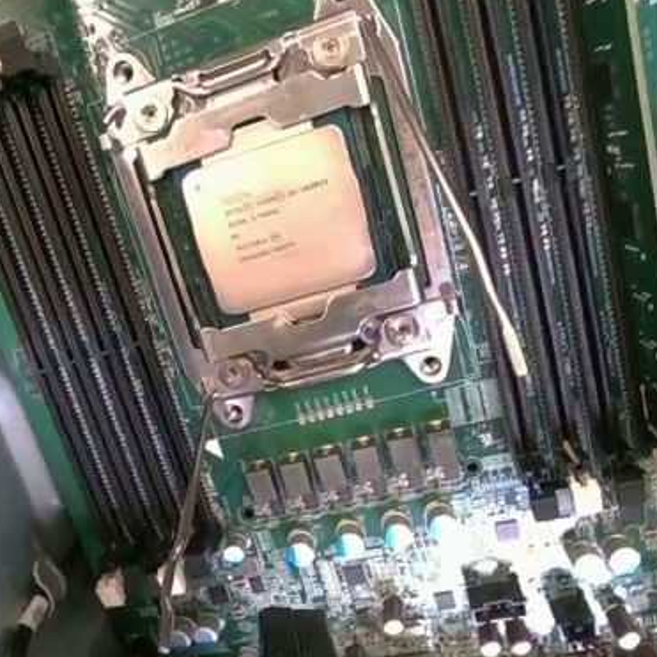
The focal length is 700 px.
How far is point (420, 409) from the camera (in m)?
0.193
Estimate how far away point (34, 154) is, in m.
0.186
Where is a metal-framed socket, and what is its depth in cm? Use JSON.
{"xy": [321, 342], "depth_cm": 18.5}
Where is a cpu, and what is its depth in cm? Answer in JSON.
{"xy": [277, 215], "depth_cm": 17.6}
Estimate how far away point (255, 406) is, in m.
0.201
